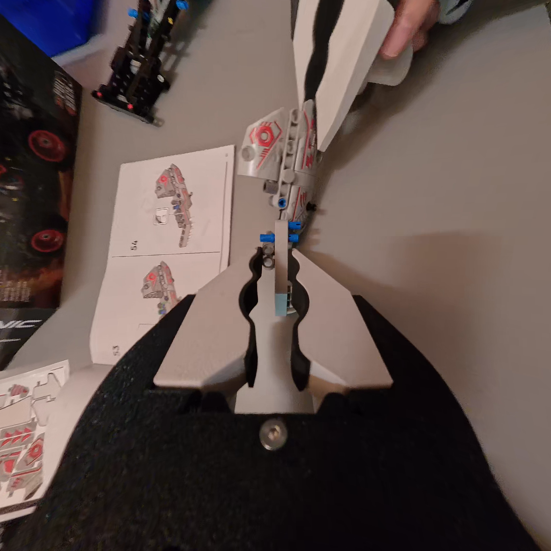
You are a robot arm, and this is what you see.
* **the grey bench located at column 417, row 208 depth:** 16cm
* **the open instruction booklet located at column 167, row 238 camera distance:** 21cm
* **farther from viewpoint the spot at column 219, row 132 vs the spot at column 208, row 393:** the spot at column 219, row 132
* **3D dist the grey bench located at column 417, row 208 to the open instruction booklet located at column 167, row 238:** 20cm
